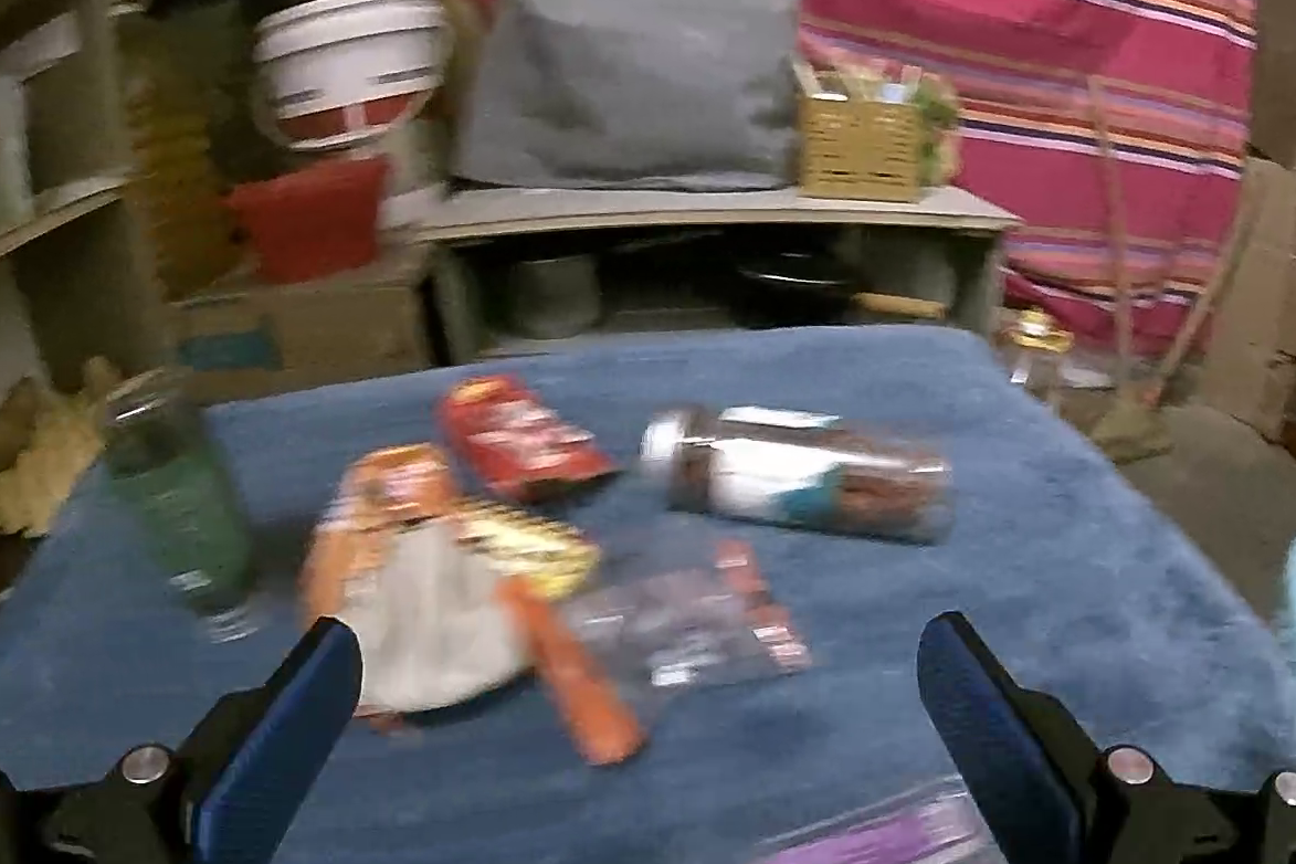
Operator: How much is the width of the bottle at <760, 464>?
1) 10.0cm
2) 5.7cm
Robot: 2
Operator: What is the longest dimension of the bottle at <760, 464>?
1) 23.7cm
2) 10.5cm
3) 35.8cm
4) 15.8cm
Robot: 4
